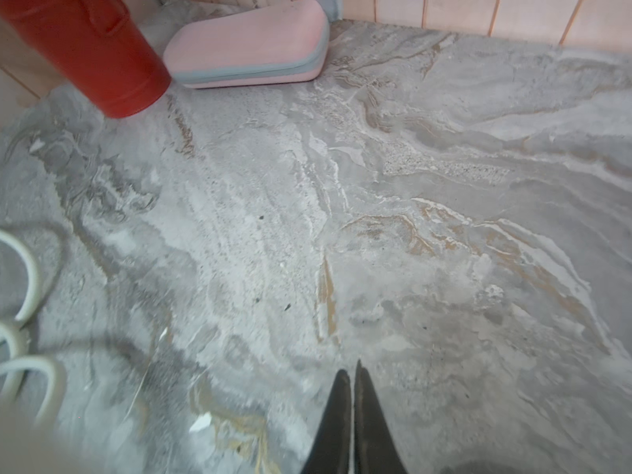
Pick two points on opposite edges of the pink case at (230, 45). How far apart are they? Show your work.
Actual size ≈ 17.9 cm
Edge pixels: (164, 50), (329, 38)
Size in pixels = √((329 - 164)² + (50 - 38)²) = 165 px
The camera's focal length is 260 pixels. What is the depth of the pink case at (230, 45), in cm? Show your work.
Distance from the camera = focal length · actual size / size in pixels = 260 · 17.9 / 165 = 28.2 cm
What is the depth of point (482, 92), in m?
0.227
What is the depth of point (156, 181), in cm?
24.9
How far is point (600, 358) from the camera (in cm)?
13.1
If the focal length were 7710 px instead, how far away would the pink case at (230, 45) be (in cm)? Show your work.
Distance from the camera = focal length · actual size / size in pixels = 7710 · 17.9 / 165 = 836.4 cm
